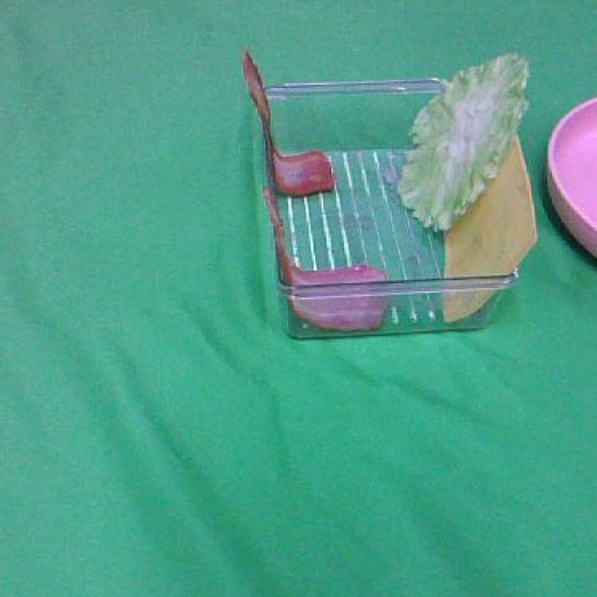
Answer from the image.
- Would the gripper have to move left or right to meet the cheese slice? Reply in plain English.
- right
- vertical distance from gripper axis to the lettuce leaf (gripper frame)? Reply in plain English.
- Go 0.6 cm up.
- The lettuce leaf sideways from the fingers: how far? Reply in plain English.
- 11.3 cm to the right or so.
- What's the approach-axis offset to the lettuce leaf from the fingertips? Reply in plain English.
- The lettuce leaf: 39.7 cm.
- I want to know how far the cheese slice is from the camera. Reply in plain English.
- About 45.0 cm.
